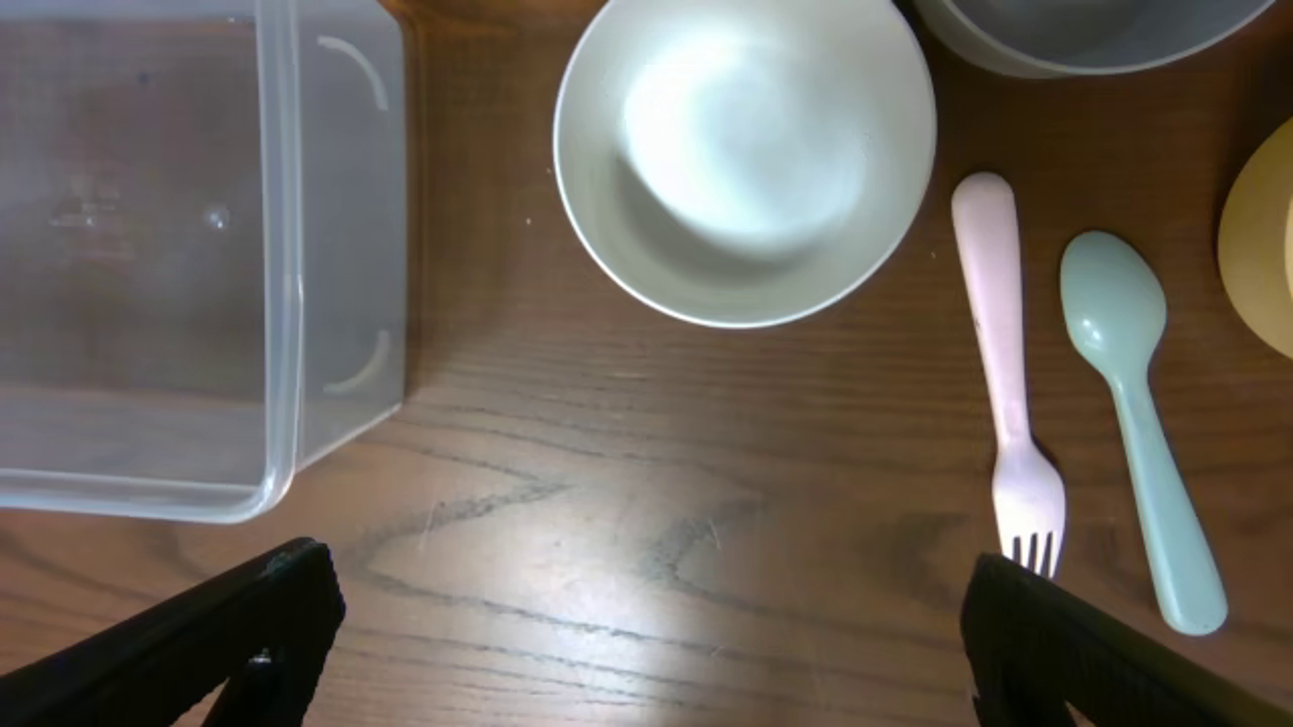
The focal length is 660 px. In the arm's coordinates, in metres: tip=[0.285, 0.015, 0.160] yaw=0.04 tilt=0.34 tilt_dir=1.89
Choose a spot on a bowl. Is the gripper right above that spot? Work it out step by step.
Bowl: at (746, 150)
Where the gripper would land: (685, 403)
Error right in the image ≈ 0.023 m
Error up in the image ≈ 0.098 m
Image right, in the arm's axes = (cos(yaw), sin(yaw)) = (cos(0.04), sin(0.04)) = (0.999, 0.040)
Image up, in the arm's axes = (-sin(yaw), cos(yaw)) = (-0.040, 0.999)
Move = error right * image right + error up * image up = 0.023 * (0.999, 0.040) + 0.098 * (-0.040, 0.999) = (0.019, 0.099) m
Goal = tip + move = (0.285, 0.015) + (0.019, 0.099) = (0.304, 0.114) m
Distance to move = sqrt(0.019^2 + 0.099^2) = 0.101 m
Lined up (within 0.02 m)? 0.101 >= 0.02, so no
